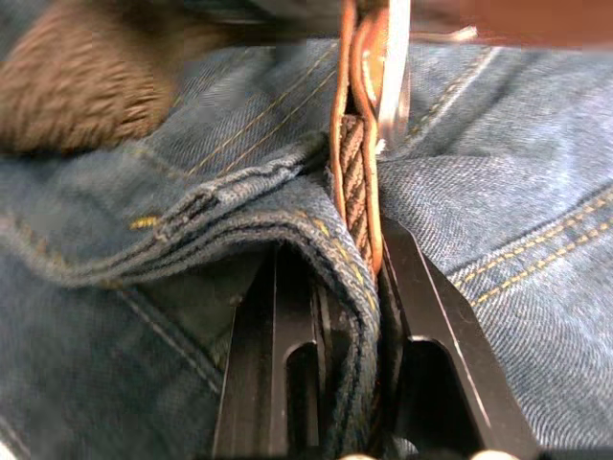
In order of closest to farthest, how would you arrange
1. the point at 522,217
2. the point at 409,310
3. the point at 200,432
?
the point at 409,310
the point at 200,432
the point at 522,217

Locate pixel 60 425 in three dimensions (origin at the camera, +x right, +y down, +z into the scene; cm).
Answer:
(-5.7, 4.6, 8.5)

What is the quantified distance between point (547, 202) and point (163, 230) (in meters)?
0.105

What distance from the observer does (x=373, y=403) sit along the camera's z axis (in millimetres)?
62

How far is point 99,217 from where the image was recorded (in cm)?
10.4

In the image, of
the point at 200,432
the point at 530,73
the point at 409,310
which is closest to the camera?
the point at 409,310

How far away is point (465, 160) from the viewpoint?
11.0 centimetres

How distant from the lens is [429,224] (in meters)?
0.099

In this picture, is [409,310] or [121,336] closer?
[409,310]

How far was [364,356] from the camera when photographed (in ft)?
0.200

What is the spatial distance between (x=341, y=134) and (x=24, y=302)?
0.298ft

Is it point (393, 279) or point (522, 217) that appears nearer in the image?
point (393, 279)

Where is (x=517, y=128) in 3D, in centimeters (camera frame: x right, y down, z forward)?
(6.7, -3.1, 11.8)

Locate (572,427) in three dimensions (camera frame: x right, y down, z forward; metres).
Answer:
(0.061, 0.046, 0.084)

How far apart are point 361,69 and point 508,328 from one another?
7.2cm

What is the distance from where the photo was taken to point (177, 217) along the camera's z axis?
7.2 cm

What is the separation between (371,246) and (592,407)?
0.070 m

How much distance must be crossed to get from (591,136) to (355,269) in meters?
0.107

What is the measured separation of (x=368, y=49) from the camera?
0.071 metres

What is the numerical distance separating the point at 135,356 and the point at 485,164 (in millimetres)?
109

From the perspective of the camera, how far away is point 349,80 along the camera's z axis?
71 mm

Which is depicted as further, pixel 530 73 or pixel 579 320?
pixel 530 73

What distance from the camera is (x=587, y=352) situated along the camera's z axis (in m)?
0.092
